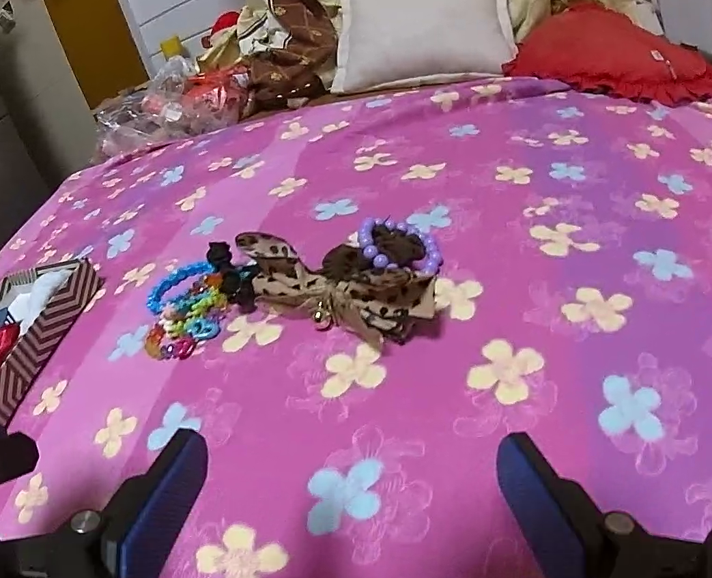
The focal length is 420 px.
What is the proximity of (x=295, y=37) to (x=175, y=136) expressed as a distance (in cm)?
36.8

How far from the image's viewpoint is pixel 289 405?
22.1cm

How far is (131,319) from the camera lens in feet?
1.081

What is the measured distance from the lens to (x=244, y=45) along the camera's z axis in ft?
2.974

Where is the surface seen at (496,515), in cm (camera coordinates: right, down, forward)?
(6.0, 9.4, 15.0)

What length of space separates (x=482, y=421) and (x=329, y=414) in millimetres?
79

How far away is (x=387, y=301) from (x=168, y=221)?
34.0 centimetres

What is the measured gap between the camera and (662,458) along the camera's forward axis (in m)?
0.142

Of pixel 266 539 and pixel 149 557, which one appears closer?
pixel 149 557

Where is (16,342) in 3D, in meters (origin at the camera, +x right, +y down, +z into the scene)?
(-0.360, 0.048, 0.332)

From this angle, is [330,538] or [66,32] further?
[66,32]

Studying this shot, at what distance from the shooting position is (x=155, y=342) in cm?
28.9

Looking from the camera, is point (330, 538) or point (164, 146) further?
point (164, 146)

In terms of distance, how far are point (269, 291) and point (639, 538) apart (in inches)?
9.99

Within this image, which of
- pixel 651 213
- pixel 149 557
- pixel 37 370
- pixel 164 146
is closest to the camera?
pixel 149 557

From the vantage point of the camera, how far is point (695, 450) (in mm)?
137

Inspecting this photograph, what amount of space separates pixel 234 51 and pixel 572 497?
3.838 ft

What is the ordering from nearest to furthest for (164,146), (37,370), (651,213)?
(651,213) < (37,370) < (164,146)

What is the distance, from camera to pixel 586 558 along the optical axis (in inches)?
2.33

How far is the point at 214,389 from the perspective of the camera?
24.3 cm

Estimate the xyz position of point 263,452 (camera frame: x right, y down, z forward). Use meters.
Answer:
(-0.048, 0.084, 0.202)

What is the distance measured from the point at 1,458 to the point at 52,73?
1.793 meters

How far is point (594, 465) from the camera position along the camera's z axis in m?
0.153
